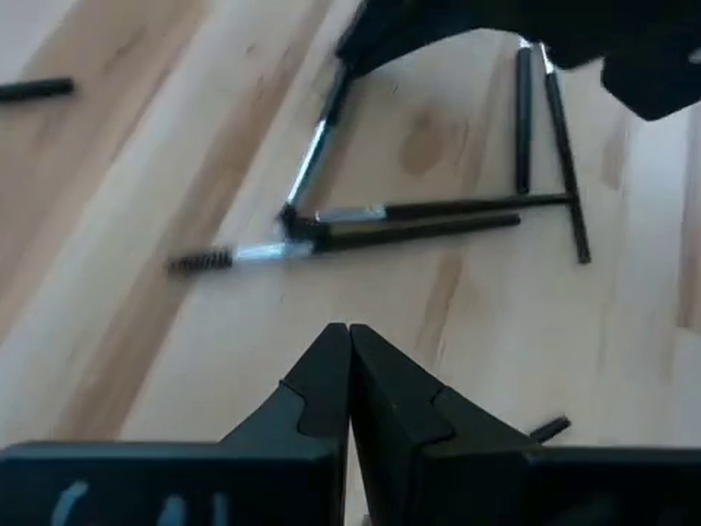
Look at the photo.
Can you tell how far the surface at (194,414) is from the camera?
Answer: Its depth is about 15.2 cm.
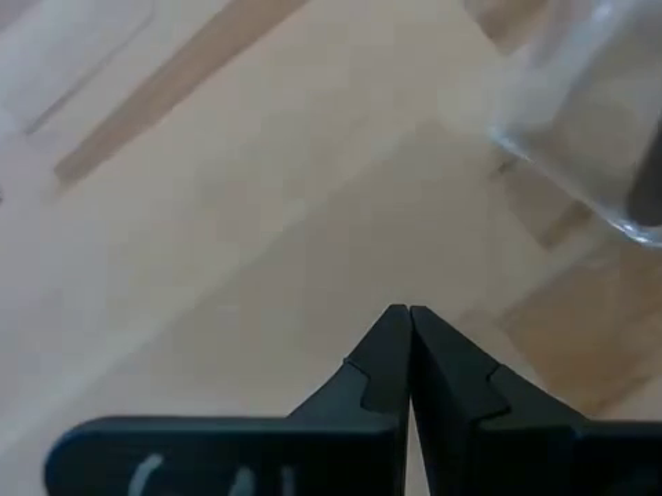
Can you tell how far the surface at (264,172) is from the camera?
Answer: Its depth is about 11.3 cm.
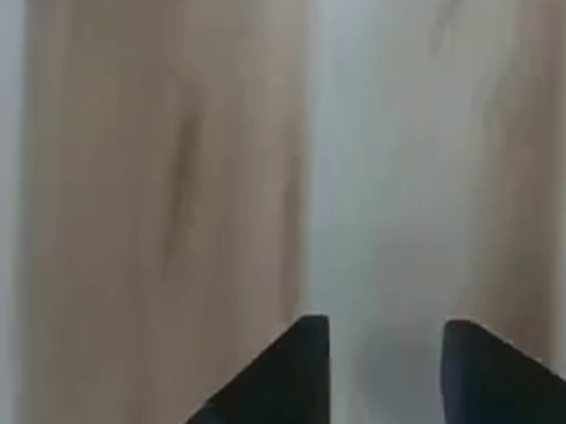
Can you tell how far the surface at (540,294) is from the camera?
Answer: Its depth is about 11.8 cm.
